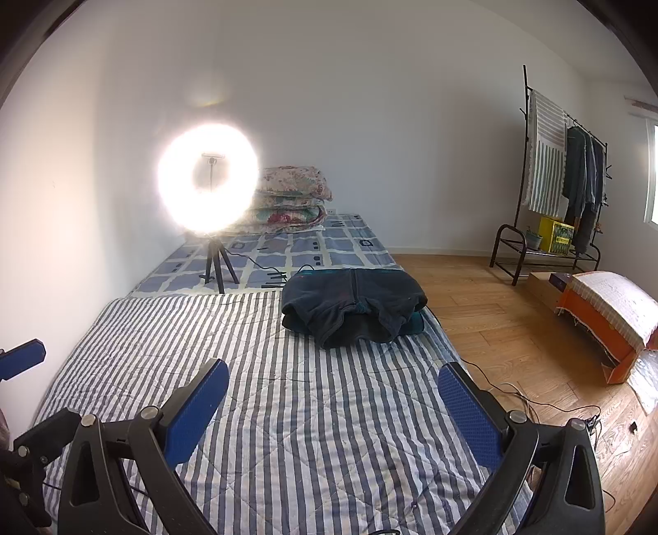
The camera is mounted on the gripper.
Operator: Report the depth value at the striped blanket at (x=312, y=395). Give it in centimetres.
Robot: 43
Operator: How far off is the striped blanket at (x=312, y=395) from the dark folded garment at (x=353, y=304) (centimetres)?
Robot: 23
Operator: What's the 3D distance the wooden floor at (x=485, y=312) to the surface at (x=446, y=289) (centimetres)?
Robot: 31
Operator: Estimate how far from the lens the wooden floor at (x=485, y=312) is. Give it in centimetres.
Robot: 127
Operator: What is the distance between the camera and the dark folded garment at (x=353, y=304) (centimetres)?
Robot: 58
